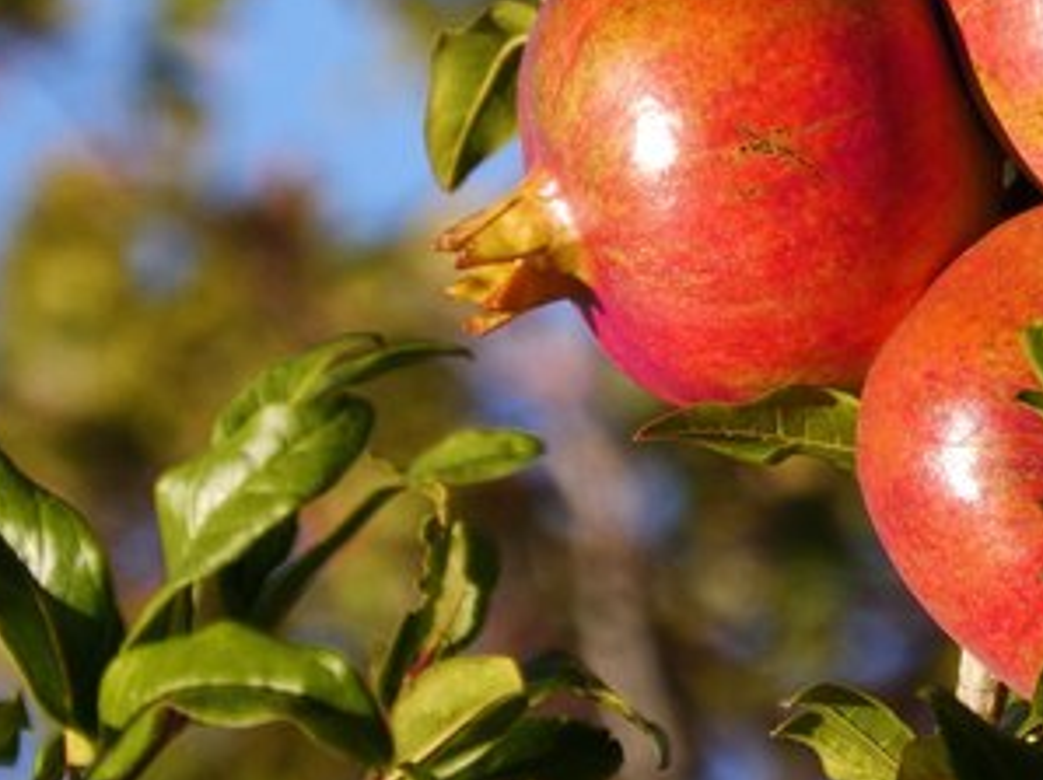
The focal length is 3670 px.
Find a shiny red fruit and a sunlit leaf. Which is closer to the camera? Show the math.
Shiny red fruit: pixel (736, 145), depth ≈ 63.7 cm
Sunlit leaf: pixel (246, 687), depth ≈ 52.8 cm
Comparison: 52.8 < 63.7
Closer: sunlit leaf
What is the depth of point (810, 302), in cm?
64.3
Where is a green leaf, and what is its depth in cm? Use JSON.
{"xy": [271, 456], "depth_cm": 54.8}
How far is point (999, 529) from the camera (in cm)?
61.0
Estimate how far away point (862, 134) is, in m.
0.64
